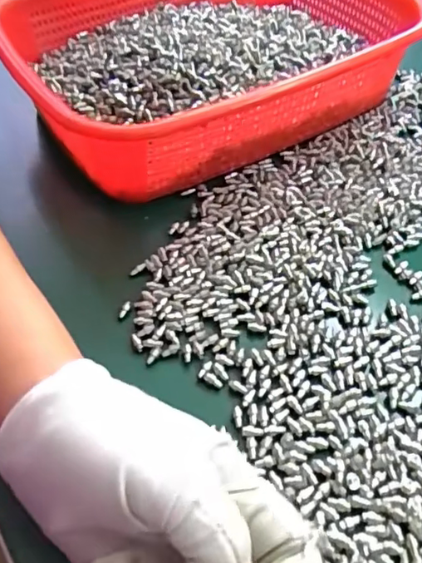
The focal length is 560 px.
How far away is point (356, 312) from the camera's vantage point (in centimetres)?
30.8

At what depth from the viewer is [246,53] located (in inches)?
15.63

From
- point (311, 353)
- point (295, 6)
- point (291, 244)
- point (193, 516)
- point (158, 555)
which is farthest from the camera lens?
point (295, 6)

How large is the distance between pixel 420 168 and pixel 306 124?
0.084 meters

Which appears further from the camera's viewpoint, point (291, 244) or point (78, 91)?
point (78, 91)

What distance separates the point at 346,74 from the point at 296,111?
0.038 m

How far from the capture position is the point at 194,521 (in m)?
0.176

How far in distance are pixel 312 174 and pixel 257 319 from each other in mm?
124

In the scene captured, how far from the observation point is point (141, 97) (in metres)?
0.367

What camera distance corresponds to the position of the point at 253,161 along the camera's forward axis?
1.255ft

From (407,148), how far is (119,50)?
21.8 cm

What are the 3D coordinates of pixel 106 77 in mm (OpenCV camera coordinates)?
(-72, -140, 379)

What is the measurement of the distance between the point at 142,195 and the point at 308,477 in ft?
0.633

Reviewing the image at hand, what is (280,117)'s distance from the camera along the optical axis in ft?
1.161

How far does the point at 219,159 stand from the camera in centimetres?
35.9

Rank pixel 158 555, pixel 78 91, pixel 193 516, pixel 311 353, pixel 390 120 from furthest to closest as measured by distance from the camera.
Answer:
pixel 390 120
pixel 78 91
pixel 311 353
pixel 158 555
pixel 193 516

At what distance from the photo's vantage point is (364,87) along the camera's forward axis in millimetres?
389

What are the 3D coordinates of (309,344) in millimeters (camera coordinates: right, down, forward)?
(51, 32, 294)

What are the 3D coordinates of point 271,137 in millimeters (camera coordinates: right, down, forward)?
(40, -95, 369)

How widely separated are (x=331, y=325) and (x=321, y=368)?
0.028 metres

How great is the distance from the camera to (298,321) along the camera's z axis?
0.993 ft

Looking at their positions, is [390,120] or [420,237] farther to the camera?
[390,120]

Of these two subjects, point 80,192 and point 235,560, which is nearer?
point 235,560
